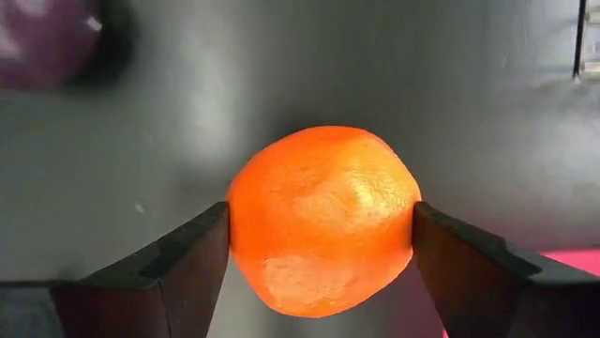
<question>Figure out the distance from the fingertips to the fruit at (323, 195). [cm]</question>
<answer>1.9</answer>
